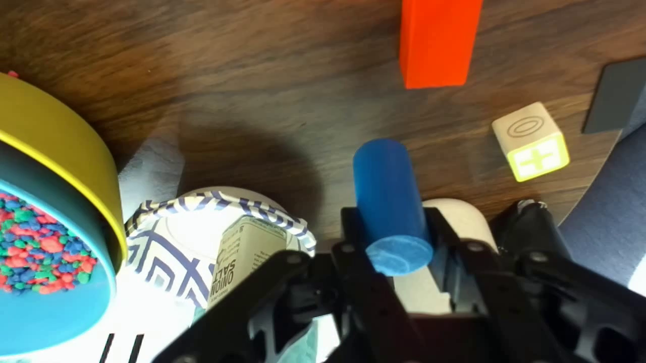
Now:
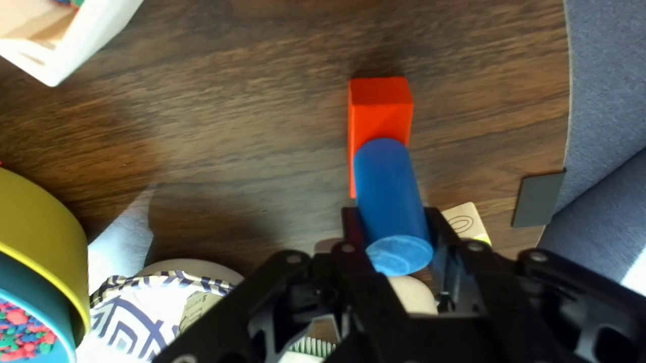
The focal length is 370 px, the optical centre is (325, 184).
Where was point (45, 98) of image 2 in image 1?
out of view
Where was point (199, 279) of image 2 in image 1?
[237, 200]
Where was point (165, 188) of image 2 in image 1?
[194, 99]
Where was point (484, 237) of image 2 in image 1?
[558, 136]
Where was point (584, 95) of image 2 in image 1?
hidden
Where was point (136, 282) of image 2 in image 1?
[171, 205]
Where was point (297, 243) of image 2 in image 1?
[338, 164]
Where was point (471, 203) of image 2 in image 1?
[539, 104]
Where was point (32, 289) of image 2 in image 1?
[62, 200]
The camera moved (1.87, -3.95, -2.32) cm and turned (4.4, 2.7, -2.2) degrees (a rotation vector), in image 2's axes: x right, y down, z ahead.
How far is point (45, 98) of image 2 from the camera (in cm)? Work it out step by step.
In image 1: out of view, so can't triangulate
Depth by eye: about 20.0 cm
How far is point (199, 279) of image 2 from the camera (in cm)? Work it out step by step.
In image 1: (237, 200)
Lens distortion: small
With the camera's turn undone = (237, 200) rotated by (-4.4, -2.7, 2.2) degrees = (217, 225)
Shift in y = 225 - 279 = -54 px
Pixels from centre = 225 - 184 = 41 px
Depth = (focal length * move down - pixels from centre * move ahead) / shift = (370 * (-3.95) - 41 * (-2.32)) / (-54) = (-1461.5 - (-95.12)) / (-54) = -1366.38 / (-54) = 25.3 cm
